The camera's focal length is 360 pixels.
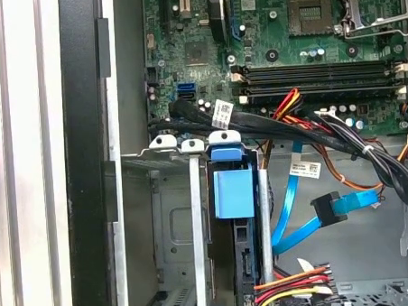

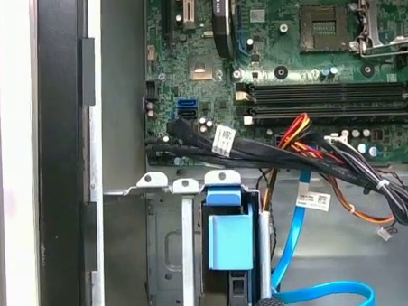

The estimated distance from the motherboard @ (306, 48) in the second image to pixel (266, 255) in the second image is 204 millimeters.
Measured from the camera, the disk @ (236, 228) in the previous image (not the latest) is 197 millimeters away.
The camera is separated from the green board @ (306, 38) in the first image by 339 millimeters.
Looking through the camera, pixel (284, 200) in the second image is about 317 millimeters away.
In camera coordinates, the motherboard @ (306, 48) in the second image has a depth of 311 millimeters.
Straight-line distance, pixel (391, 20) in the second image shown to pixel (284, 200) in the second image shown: 182 millimeters.
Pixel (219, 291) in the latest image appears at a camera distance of 172 millimeters.
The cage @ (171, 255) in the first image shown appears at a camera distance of 347 millimeters.
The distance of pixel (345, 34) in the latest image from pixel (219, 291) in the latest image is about 247 millimeters.
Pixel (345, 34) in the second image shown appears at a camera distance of 308 millimeters.
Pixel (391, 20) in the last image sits 304 millimeters from the camera.
